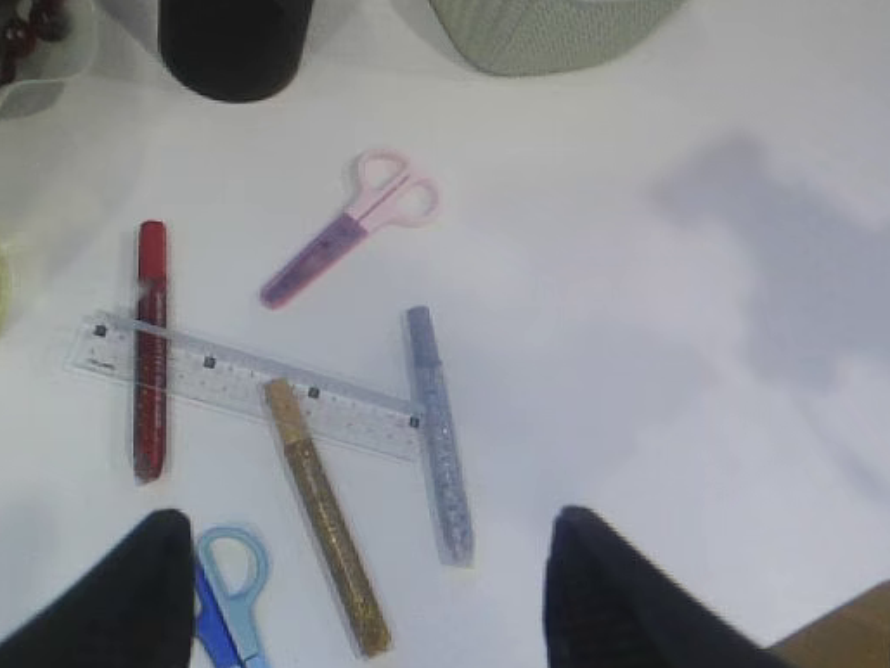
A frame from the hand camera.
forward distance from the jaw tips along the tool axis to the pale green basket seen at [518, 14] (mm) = 392
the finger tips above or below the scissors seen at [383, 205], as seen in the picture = below
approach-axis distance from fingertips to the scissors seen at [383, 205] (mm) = 356
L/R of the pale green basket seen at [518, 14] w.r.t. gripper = right
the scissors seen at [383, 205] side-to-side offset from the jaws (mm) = right by 10
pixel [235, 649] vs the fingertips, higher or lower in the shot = lower
